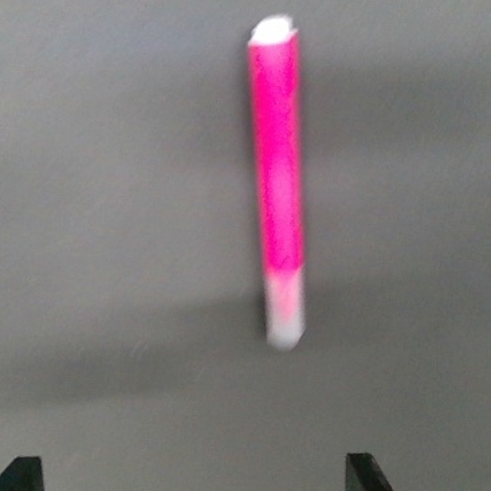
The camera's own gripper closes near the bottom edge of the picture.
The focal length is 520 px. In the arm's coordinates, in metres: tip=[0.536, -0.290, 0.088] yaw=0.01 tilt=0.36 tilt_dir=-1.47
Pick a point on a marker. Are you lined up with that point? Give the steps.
Marker: at (274, 48)
Spot straight below the gripper: (200, 333)
Offset right in the picture ≈ 0.033 m
Offset up in the picture ≈ 0.125 m
Picture right, in the arm's axes = (cos(yaw), sin(yaw)) = (cos(0.01), sin(0.01)) = (1.000, 0.010)
Picture up, in the arm's axes = (-sin(yaw), cos(yaw)) = (-0.010, 1.000)
Move = offset right × picture right + offset up × picture up = 0.033 × (1.000, 0.010) + 0.125 × (-0.010, 1.000) = (0.032, 0.125) m
New position = tip + move = (0.536, -0.290) + (0.032, 0.125) = (0.568, -0.165) m
Distance to move = √(0.032² + 0.125²) = 0.129 m
Lined up (within 0.02 m)? 0.129 ≥ 0.02, so no
